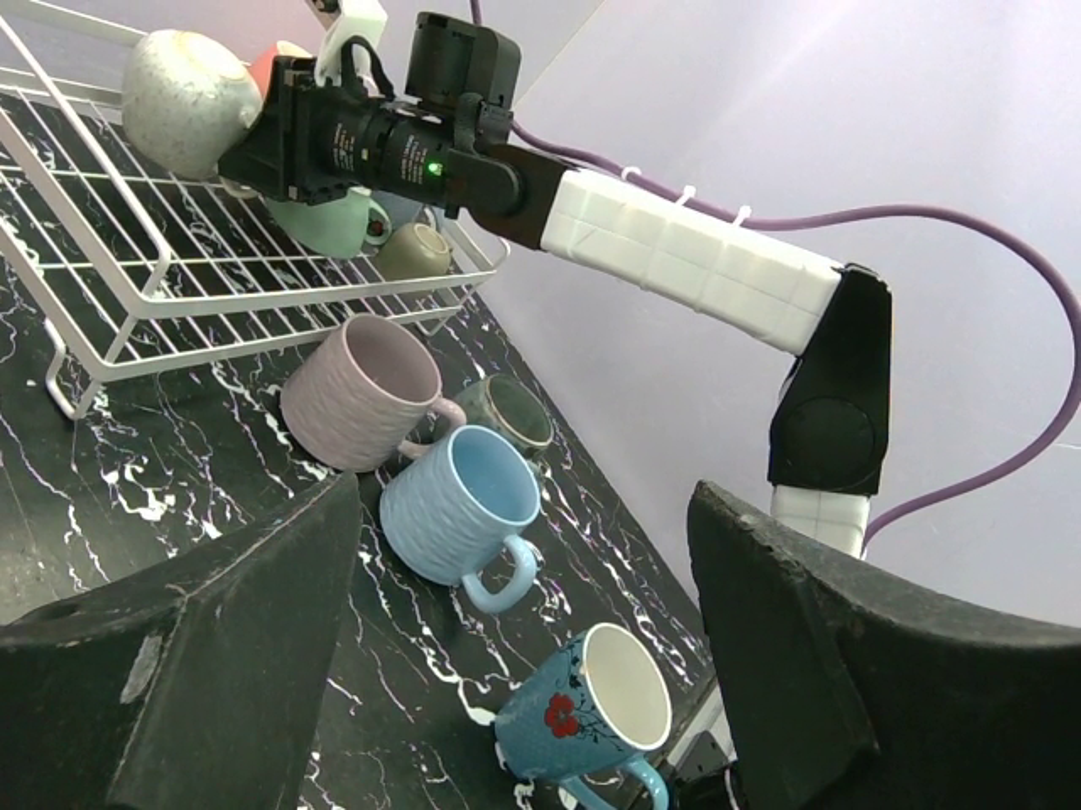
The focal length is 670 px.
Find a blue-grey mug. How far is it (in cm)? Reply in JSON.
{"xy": [460, 507], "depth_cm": 46.6}
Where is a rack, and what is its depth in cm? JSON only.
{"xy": [156, 274], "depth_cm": 33.1}
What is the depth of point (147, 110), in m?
0.48
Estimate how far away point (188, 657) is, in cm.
7.6
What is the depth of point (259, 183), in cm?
50.5
